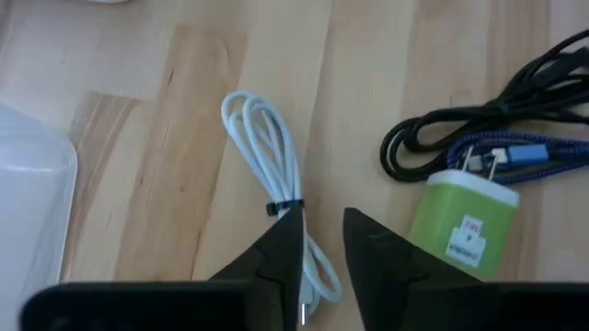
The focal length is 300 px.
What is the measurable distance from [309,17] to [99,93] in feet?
0.41

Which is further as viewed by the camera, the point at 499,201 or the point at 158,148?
the point at 158,148

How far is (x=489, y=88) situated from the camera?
162mm

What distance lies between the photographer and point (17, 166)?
158 mm

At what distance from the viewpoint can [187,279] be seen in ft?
0.49

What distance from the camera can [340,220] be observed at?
0.15 meters

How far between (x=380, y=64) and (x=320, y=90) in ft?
0.12

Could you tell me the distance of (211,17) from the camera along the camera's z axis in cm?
16.8

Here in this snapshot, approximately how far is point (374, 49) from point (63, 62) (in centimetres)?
17.4

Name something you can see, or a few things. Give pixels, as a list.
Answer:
- white cable (274, 175)

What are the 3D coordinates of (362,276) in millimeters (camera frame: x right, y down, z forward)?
(18, 29, 81)

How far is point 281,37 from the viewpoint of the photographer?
0.17 meters

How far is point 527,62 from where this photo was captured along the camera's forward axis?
0.16 meters

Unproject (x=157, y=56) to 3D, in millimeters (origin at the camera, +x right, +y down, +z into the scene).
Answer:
(-78, -63, 166)

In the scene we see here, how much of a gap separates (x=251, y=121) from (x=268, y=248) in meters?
0.10

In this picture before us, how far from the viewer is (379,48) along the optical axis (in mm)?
166

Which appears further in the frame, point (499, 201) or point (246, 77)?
point (246, 77)
